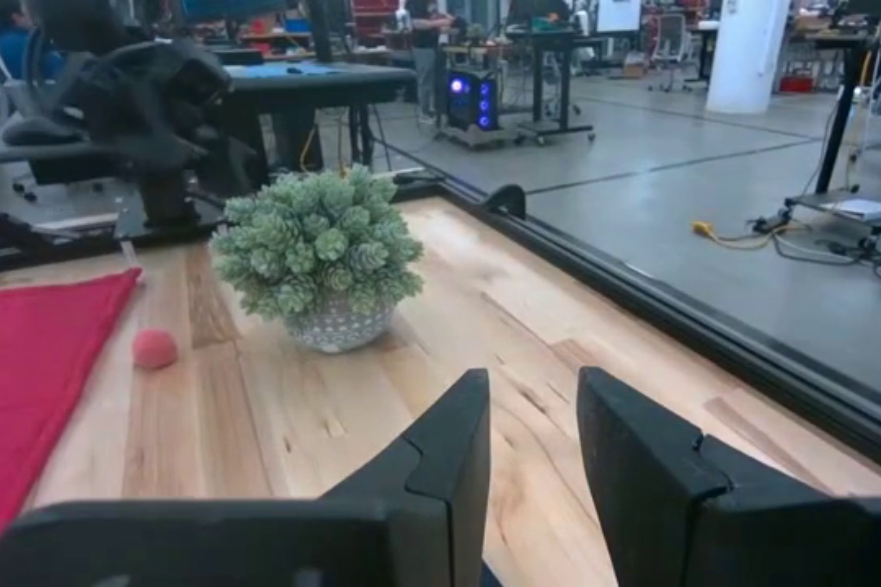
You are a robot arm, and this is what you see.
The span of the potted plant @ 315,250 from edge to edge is 12.9 cm.
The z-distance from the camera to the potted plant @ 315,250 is 35.6 cm.
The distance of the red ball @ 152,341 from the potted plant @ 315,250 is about 17.2 cm.
